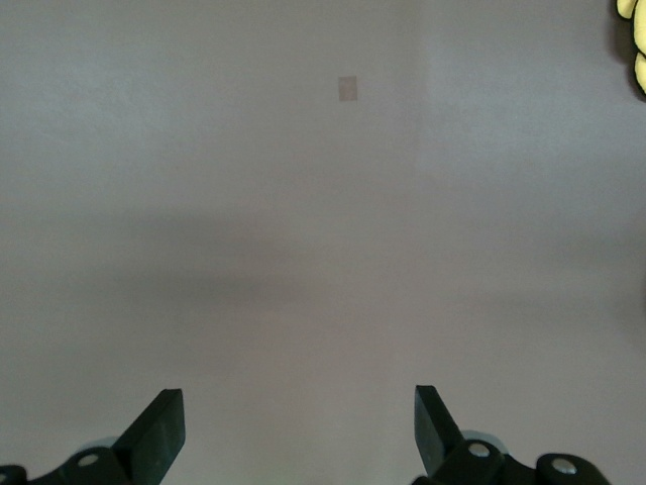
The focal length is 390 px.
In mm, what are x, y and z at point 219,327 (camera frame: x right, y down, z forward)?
(-158, 119, 577)

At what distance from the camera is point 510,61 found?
483 mm

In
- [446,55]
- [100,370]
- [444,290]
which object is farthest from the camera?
[100,370]

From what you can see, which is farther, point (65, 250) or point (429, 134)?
point (65, 250)

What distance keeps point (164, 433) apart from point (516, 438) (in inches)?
24.49

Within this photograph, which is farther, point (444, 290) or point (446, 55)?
point (444, 290)

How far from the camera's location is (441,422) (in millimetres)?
120

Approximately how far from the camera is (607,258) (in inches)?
20.85

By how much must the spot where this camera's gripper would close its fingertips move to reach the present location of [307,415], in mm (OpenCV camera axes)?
(-19, 199, 439)

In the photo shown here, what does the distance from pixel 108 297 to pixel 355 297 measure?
36.5 centimetres

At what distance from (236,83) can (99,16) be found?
0.191 meters

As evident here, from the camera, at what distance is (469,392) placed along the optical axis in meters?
0.582

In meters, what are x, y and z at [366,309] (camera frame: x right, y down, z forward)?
(0.058, 0.090, 0.561)

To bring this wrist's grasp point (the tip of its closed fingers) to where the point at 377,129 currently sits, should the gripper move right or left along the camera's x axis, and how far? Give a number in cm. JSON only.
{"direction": "right", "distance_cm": 7.6}

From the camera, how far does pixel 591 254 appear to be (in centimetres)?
52.9

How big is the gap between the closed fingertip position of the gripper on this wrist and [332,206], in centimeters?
38.5

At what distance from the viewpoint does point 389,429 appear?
1.974 ft

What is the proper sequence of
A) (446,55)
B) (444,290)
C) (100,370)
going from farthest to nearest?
(100,370) → (444,290) → (446,55)

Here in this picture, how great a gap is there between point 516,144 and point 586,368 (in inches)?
13.48

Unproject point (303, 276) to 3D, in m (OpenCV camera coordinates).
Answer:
(-0.032, 0.041, 0.554)

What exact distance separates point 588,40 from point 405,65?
223mm

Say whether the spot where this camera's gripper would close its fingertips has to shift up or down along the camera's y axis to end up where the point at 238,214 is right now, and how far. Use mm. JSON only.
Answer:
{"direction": "up", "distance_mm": 107}

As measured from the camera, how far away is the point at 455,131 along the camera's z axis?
19.82 inches

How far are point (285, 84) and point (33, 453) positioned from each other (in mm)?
709

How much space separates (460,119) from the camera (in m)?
0.500

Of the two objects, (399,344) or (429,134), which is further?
(399,344)

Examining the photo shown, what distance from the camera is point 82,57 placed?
50.4 centimetres
